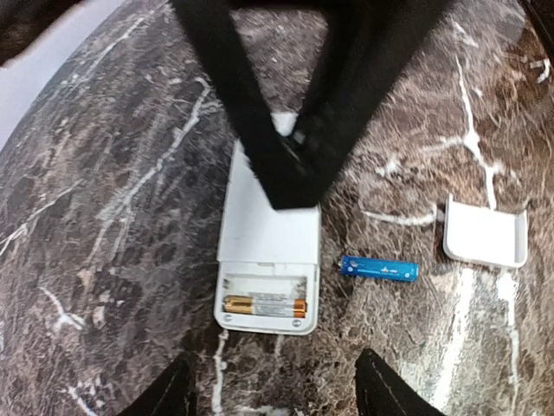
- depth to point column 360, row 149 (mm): 189
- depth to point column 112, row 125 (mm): 263
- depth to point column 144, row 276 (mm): 183
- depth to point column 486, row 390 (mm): 110
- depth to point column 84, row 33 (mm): 439
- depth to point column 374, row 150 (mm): 186
